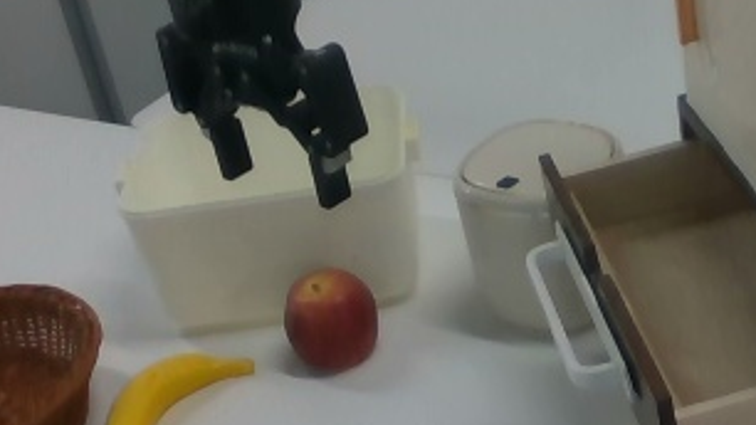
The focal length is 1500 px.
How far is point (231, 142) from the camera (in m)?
0.961
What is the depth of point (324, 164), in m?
0.898
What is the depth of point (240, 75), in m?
0.884
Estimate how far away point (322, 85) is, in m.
0.859
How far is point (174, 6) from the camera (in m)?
0.861
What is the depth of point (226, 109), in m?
0.954
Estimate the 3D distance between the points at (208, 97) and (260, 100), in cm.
5.1
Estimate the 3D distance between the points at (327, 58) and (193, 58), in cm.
11.9
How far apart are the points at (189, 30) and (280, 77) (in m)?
0.058
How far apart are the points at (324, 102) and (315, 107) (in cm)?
0.8
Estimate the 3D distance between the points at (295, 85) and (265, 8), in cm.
5.6
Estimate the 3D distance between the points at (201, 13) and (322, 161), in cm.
11.2
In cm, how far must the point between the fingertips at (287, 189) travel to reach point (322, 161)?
6.0
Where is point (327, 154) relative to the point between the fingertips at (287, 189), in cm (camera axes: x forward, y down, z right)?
-5.8, -1.7, 3.4
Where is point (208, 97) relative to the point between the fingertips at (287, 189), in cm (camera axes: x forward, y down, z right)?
-2.8, -5.4, -4.3
